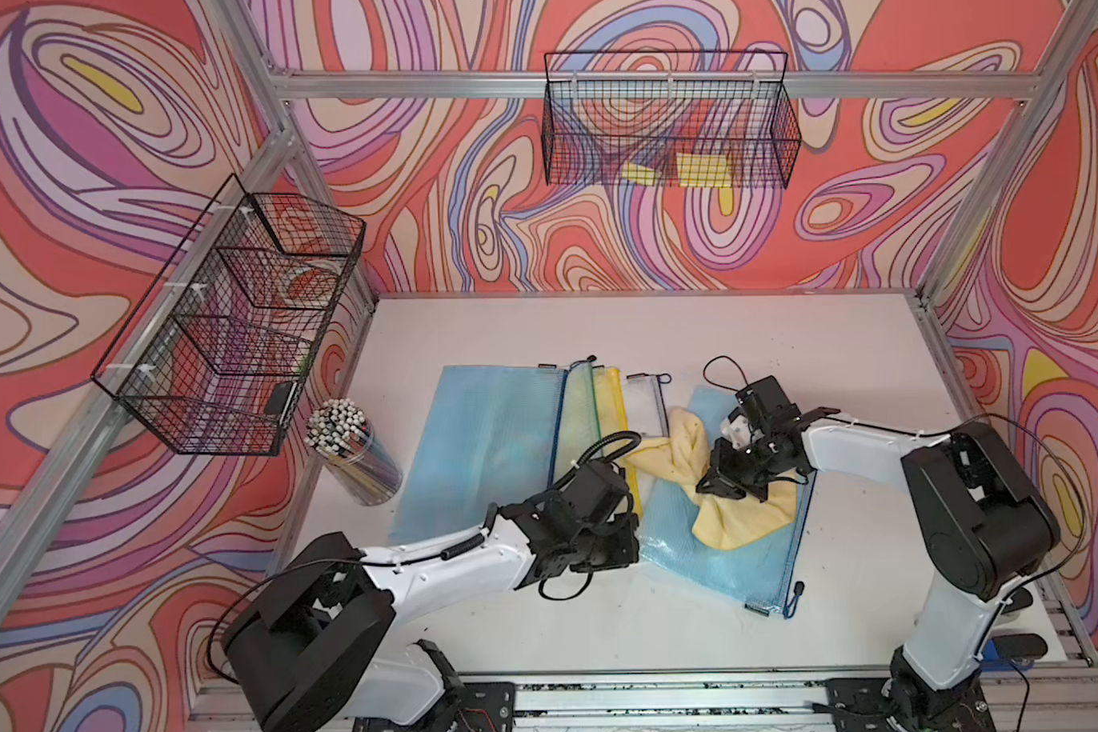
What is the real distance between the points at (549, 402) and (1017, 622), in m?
0.775
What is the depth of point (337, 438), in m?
0.803
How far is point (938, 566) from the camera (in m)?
0.536
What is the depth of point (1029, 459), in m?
0.975
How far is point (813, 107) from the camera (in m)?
0.979
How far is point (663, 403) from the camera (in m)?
1.054
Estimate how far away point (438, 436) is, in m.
1.016
